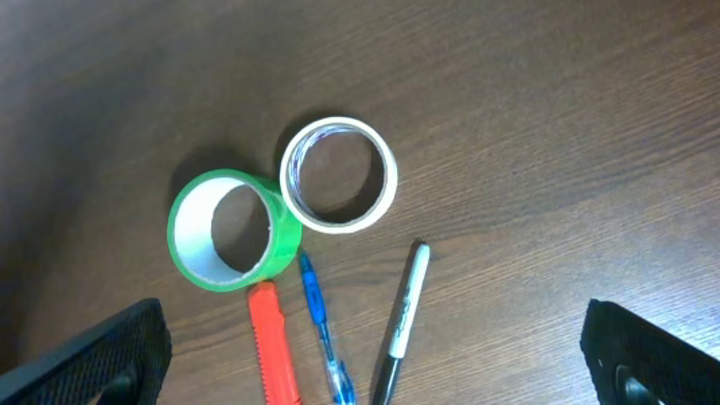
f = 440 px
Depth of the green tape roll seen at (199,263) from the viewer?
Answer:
Roughly 33.9 cm.
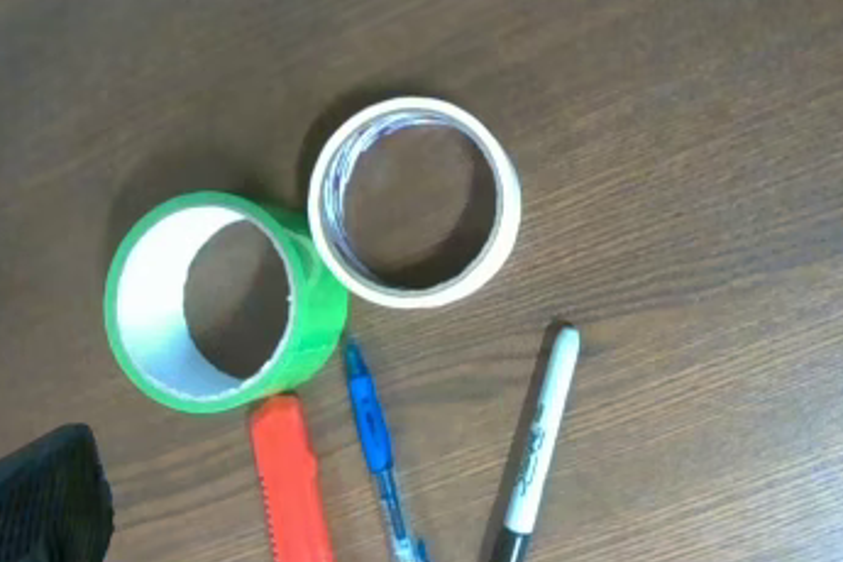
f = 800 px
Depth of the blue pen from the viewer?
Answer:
Roughly 34.0 cm.
